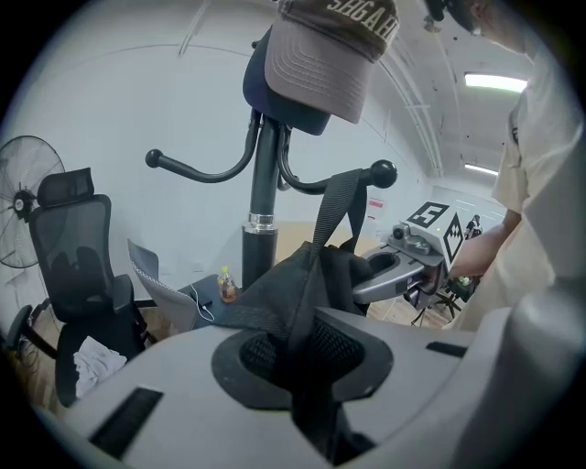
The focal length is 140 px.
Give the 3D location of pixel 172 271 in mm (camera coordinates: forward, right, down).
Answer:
(888, -991, 300)

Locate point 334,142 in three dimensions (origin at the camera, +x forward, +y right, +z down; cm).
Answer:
(126.7, 42.3, -97.6)

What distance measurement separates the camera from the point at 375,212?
1749mm

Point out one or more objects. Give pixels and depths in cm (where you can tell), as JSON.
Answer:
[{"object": "hook", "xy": [384, 172], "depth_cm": 8.2}, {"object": "chair", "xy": [79, 267]}, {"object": "rack", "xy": [266, 174], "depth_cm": 14.8}, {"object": "cap", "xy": [325, 55]}, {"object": "strap", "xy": [334, 206]}]

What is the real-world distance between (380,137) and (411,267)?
2353 millimetres

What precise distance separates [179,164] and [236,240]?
105.1 centimetres

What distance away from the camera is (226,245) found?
1.06m

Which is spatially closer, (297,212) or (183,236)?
(183,236)

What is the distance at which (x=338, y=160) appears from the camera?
1371 mm

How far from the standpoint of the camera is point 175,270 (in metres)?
0.90

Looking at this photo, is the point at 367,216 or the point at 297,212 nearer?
the point at 297,212

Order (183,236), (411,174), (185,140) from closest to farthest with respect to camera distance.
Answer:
(185,140) < (183,236) < (411,174)

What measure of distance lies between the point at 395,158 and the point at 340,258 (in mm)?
2855

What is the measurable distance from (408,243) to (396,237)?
2.8 cm

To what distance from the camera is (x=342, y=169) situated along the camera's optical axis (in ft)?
4.74

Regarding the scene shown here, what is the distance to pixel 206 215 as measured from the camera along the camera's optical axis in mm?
909

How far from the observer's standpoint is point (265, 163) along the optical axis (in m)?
0.14

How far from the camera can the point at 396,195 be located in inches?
91.03
